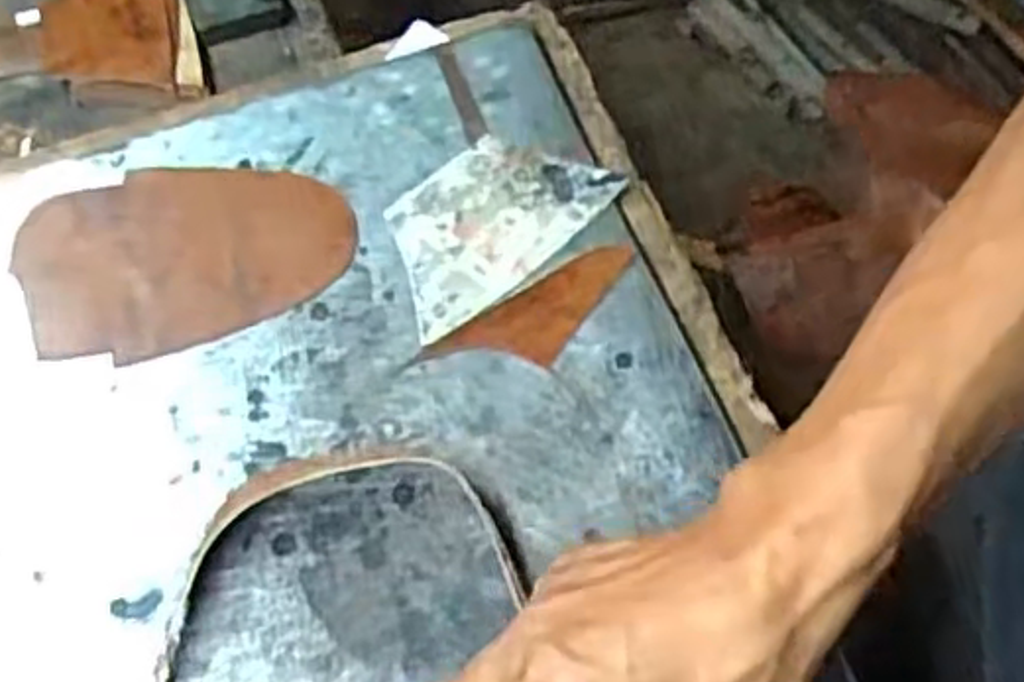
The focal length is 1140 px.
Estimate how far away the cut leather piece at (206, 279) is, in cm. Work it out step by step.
Edges: (23, 303), (349, 205)
Actual size: about 16.3 cm
Apparent size = sqrt((349 - 23)^2 + (303 - 205)^2) = 340 px
Depth = focal length * actual size / apparent size = 1140 * 16.3 / 340 = 54.7 cm
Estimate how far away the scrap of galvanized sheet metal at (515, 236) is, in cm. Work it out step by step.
Edges: (417, 334), (626, 177)
Actual size: about 12.3 cm
Apparent size = sqrt((626 - 417)^2 + (334 - 177)^2) = 261 px
Depth = focal length * actual size / apparent size = 1140 * 12.3 / 261 = 53.7 cm
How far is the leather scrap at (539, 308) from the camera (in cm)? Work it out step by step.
Edges: (416, 363), (613, 245)
Actual size: about 10.2 cm
Apparent size = sqrt((613 - 416)^2 + (363 - 245)^2) = 230 px
Depth = focal length * actual size / apparent size = 1140 * 10.2 / 230 = 50.6 cm
